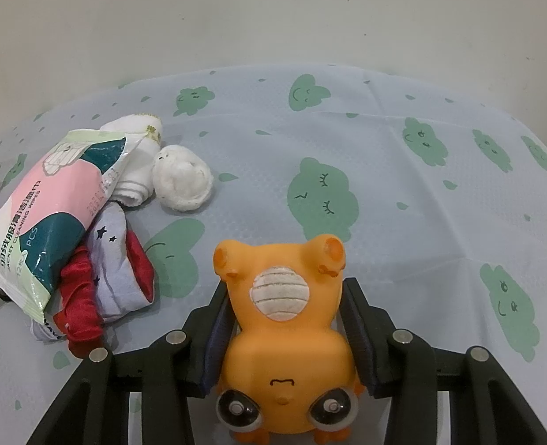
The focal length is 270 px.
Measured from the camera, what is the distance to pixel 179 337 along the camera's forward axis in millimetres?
77

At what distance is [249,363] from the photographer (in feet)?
0.256

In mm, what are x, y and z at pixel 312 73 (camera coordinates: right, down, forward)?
(44, -178, 290)

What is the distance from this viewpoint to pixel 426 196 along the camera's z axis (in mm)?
168

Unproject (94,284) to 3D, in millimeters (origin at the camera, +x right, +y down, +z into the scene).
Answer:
(-89, 31, 111)

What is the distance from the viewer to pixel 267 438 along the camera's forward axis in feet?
0.261

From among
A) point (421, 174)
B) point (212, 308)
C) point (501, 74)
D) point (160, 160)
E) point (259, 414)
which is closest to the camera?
point (259, 414)

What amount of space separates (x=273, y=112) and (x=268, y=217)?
0.420 ft

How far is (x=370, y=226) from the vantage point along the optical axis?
15.5 centimetres

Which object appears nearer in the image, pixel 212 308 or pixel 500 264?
pixel 212 308

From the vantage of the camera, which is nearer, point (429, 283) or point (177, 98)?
point (429, 283)

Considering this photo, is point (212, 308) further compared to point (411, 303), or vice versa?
point (411, 303)

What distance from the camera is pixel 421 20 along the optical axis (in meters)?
0.230

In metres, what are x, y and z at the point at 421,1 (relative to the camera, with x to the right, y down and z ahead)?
(0.174, -0.267, 0.211)

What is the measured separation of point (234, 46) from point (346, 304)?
12.84 inches

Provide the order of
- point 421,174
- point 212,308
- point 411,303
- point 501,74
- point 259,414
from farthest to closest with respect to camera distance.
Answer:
point 501,74 → point 421,174 → point 411,303 → point 212,308 → point 259,414

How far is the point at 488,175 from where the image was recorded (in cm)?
18.2

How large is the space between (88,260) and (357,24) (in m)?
0.351

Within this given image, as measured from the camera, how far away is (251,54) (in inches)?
11.71

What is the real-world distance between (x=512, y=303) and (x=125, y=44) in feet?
1.600

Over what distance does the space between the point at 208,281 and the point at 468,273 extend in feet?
0.484

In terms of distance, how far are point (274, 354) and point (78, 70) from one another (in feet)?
1.542

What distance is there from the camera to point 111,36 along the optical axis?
0.868 feet
